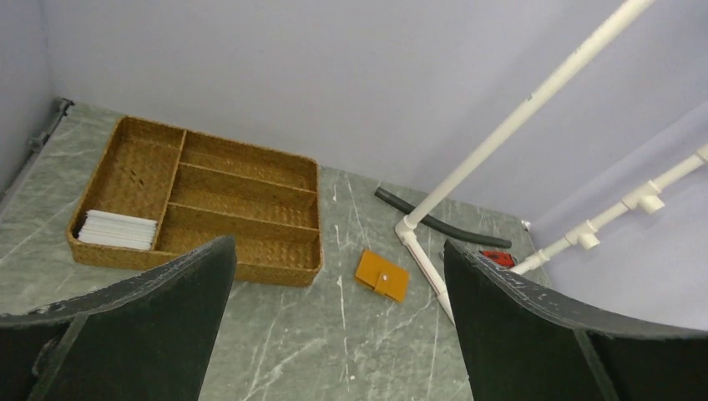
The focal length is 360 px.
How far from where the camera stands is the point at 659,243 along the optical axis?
777 mm

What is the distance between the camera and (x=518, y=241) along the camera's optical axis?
98.6cm

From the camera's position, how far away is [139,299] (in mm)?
83

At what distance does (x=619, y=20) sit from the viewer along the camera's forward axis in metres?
0.44

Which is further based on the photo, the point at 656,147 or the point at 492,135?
the point at 656,147

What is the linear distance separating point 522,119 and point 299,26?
15.08 inches

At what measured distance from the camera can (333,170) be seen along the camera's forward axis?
32.43 inches

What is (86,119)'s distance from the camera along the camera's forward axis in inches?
24.80

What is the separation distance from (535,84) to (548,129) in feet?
0.46

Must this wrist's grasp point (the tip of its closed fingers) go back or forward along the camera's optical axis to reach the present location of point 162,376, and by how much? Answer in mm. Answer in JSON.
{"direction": "back", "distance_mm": 57}

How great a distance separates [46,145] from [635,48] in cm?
103.5

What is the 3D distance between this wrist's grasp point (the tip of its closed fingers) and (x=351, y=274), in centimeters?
54.4

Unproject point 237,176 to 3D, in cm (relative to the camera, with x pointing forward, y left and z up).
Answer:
(63.2, 20.3, 4.6)

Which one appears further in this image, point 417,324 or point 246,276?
point 417,324

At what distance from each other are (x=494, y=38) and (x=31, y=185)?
2.535ft

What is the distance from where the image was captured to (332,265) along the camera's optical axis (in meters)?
0.67

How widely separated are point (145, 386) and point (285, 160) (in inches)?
25.74

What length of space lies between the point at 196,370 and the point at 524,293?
0.10 m

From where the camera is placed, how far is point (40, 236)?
491 millimetres

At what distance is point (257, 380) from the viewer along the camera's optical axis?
0.50 meters

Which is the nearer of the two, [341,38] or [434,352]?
[341,38]

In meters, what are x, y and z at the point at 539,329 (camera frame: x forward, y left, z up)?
(0.072, -0.038, -0.026)

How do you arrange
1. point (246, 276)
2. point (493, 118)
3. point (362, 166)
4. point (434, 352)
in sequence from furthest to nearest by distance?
point (362, 166) → point (493, 118) → point (434, 352) → point (246, 276)

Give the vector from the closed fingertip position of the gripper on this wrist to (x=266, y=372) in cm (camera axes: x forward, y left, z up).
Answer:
(36.7, 11.8, -22.6)

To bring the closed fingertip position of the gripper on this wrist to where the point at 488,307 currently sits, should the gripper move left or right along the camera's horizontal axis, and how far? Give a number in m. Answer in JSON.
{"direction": "right", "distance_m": 0.044}

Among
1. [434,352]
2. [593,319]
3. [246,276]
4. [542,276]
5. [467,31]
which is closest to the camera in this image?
[593,319]

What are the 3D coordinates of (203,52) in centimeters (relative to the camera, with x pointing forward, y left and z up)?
(60.2, 25.2, 25.3)
